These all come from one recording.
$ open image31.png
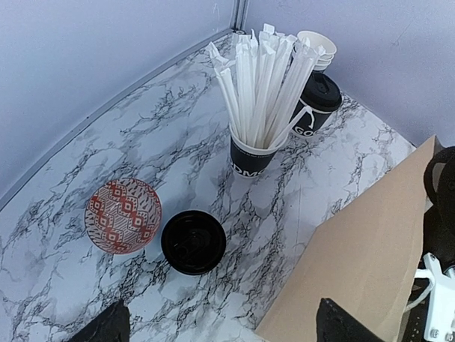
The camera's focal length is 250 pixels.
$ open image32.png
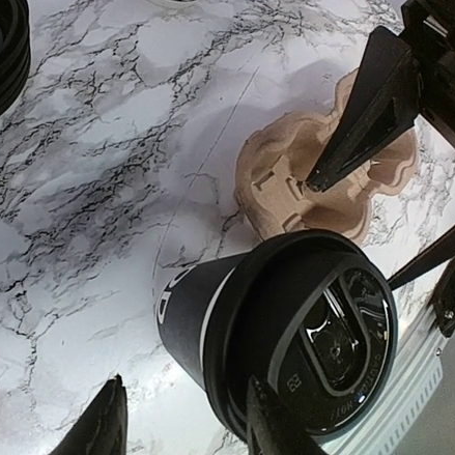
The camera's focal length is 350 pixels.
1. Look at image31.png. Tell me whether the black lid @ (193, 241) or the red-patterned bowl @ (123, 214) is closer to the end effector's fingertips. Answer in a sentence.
The black lid — that one's closer.
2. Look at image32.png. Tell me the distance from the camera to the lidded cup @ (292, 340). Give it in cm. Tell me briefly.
10.0 centimetres or so.
